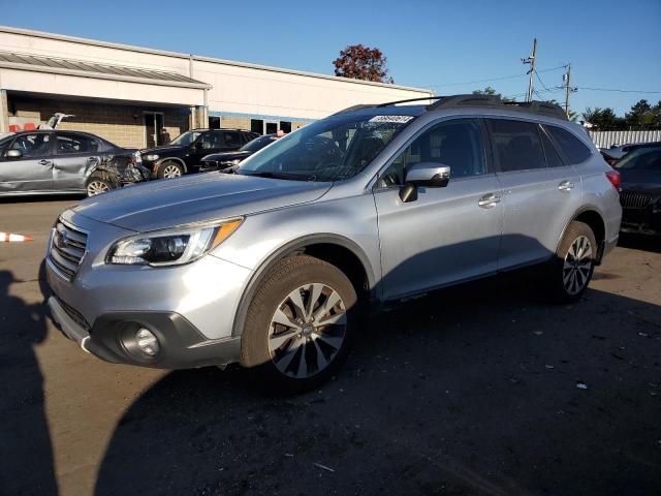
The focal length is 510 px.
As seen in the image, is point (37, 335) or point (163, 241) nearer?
point (163, 241)

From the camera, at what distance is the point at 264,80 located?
84.2 feet

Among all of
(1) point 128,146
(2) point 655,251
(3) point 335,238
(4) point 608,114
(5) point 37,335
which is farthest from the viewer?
(4) point 608,114

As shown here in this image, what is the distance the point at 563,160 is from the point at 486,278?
1533 mm

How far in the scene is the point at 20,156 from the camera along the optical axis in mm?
10594

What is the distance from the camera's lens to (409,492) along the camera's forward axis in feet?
7.49

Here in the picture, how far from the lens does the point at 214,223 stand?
2707 millimetres

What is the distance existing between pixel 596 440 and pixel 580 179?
2768 millimetres

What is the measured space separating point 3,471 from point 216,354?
108 centimetres

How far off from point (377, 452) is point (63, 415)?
1750 millimetres

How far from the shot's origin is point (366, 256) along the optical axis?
3.22m

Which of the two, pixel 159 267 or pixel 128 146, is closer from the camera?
pixel 159 267

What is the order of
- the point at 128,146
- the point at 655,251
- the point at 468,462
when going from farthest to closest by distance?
the point at 128,146
the point at 655,251
the point at 468,462

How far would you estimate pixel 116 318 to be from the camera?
260 centimetres

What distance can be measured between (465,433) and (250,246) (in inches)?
60.0

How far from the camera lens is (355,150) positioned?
3660 millimetres

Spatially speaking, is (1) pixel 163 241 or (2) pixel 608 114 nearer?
(1) pixel 163 241

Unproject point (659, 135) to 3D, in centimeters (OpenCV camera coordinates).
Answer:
(1682, -573, 2625)

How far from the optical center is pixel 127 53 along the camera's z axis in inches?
873

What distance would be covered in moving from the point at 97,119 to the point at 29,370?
68.4ft

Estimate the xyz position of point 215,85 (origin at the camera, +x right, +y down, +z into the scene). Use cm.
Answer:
(-540, -763, 2408)

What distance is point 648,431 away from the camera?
2.81 m

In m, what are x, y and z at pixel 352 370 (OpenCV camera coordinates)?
(0.15, 0.82, 3.46)
